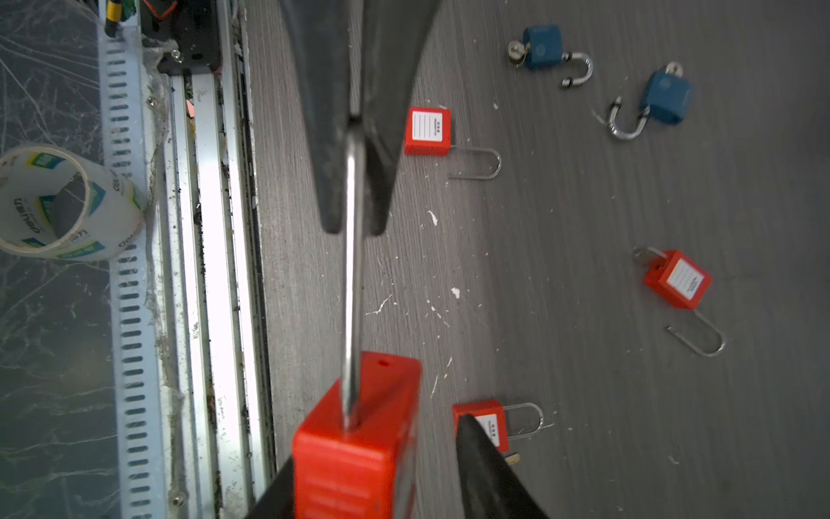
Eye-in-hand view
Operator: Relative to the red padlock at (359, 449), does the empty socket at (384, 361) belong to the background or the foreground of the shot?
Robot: the background
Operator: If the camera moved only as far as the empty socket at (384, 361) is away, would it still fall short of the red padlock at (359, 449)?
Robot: no
